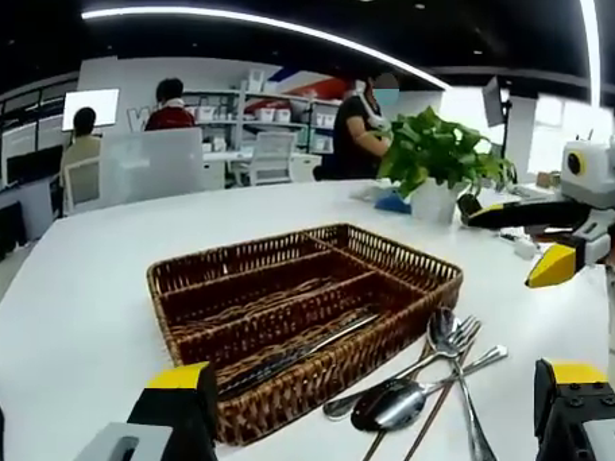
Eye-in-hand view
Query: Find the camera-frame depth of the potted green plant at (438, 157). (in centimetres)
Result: Approximately 63.8 cm
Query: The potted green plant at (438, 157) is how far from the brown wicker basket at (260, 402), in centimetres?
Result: Approximately 66.4 cm
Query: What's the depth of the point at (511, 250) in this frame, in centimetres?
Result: Approximately 56.7 cm
